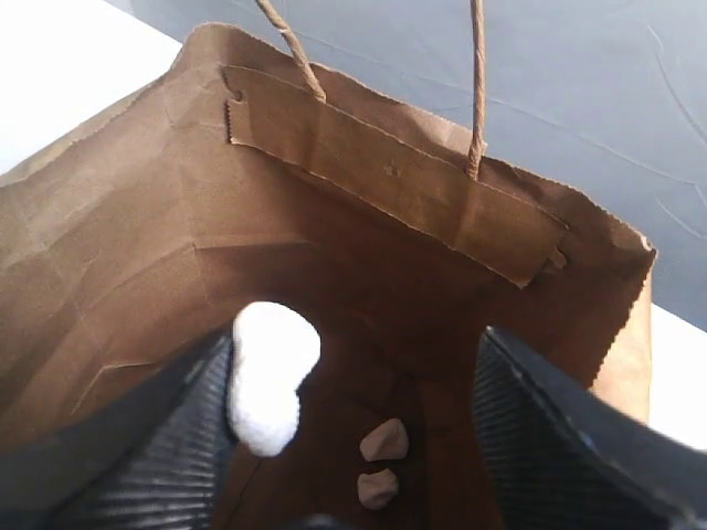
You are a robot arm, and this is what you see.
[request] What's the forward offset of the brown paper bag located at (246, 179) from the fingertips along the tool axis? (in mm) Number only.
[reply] 177
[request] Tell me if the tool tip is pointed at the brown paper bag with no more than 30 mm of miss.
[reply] Nope.
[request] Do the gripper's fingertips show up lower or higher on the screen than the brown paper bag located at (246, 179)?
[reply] Lower.
